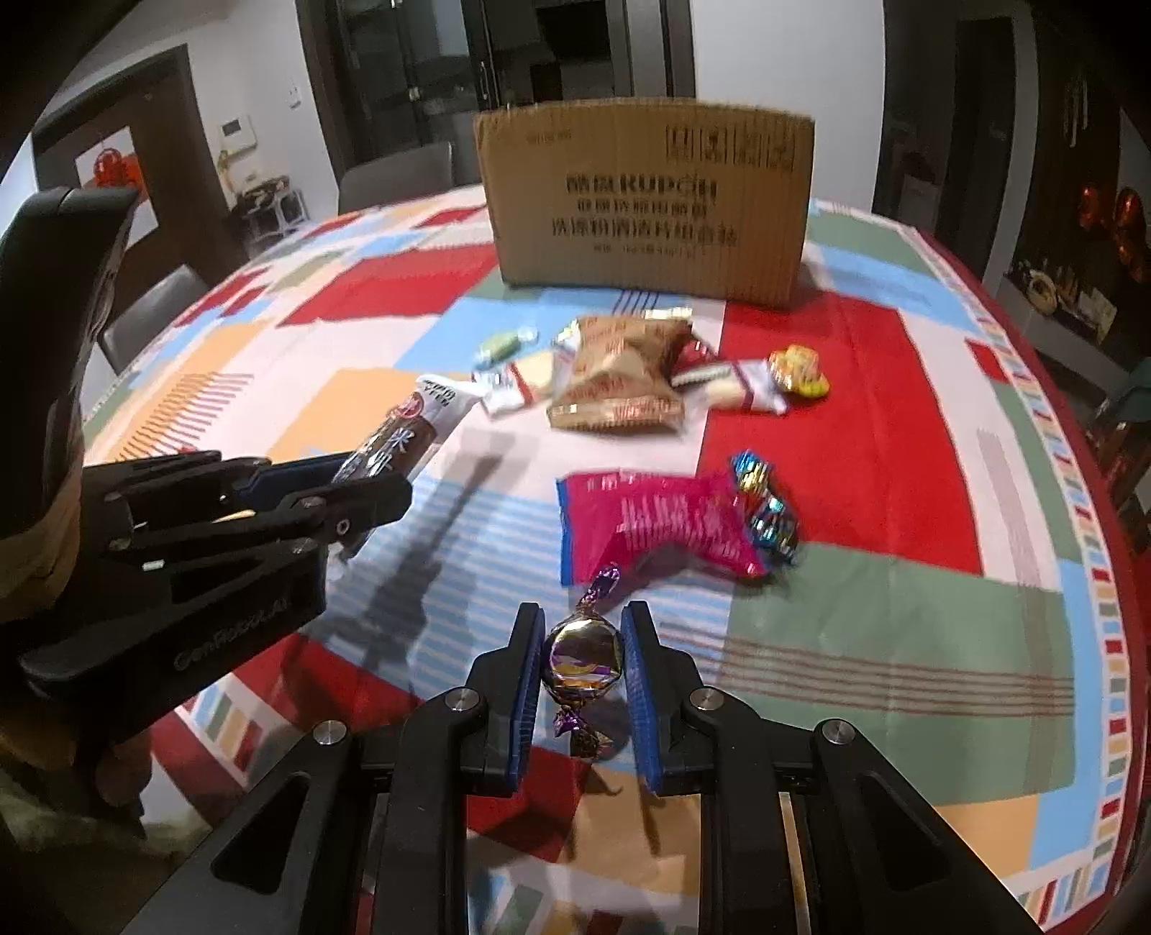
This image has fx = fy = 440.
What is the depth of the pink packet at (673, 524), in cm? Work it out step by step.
Physical size ≈ 7.2 cm
Endpoints: (562, 529), (744, 521)
Size in the image = √((744 - 562)² + (529 - 521)²) = 182 px
Distance from the camera = focal length × physical size / size in the image = 440 × 7.2 / 182 = 17.4 cm
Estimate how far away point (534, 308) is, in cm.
31.6
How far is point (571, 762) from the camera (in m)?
0.130
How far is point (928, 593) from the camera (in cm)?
14.7
